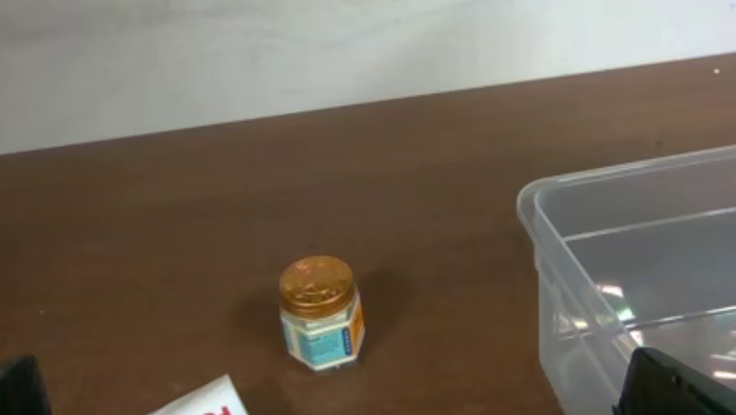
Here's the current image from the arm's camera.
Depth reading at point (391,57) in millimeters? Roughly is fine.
616 mm.
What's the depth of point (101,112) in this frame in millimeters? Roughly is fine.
620 mm.
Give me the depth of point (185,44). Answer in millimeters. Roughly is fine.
591 mm.
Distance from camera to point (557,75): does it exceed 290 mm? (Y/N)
Y.
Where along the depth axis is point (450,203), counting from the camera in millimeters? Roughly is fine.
455 mm.
